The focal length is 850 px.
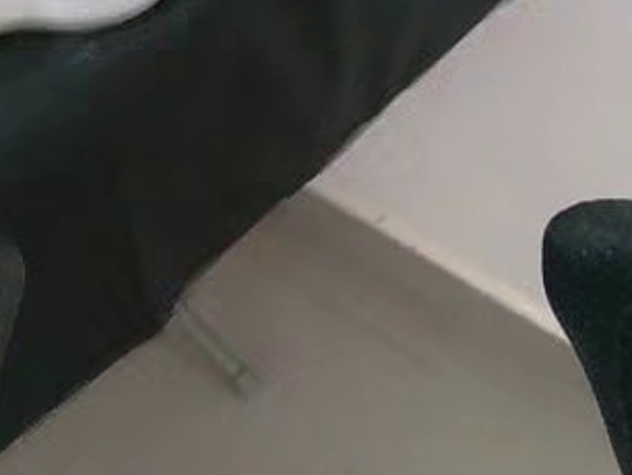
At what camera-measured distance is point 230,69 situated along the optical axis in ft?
0.83

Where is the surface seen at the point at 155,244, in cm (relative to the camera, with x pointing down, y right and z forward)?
(0.2, -5.0, 26.5)

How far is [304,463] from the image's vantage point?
90.6 cm

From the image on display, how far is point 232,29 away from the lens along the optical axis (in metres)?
0.25

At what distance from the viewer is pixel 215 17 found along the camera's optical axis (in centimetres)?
23.8

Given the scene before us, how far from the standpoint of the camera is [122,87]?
0.22 meters

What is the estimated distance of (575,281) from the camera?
0.323ft

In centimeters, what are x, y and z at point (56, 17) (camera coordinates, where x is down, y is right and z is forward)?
(-5.6, -6.6, 20.8)

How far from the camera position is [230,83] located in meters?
0.26

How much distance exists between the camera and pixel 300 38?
27.6 cm

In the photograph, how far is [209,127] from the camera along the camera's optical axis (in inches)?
10.19

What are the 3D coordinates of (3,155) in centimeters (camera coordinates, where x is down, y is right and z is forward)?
(-2.0, -7.7, 20.3)
